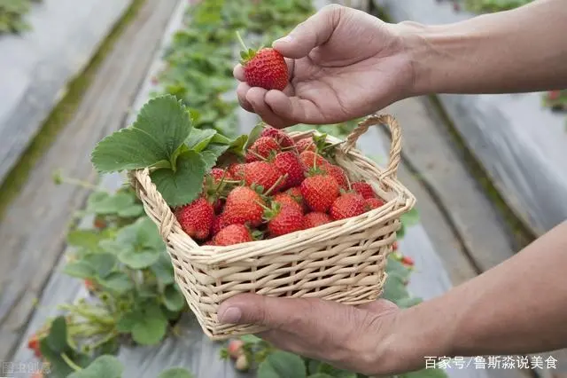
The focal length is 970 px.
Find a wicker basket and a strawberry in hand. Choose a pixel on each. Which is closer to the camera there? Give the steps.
Wicker basket: pixel (291, 254), depth ~ 69.2 cm
Strawberry in hand: pixel (264, 67), depth ~ 77.5 cm
Depths: 69.2 < 77.5
Answer: wicker basket
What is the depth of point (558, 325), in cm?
65.1
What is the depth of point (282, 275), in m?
0.717
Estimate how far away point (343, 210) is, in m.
0.728
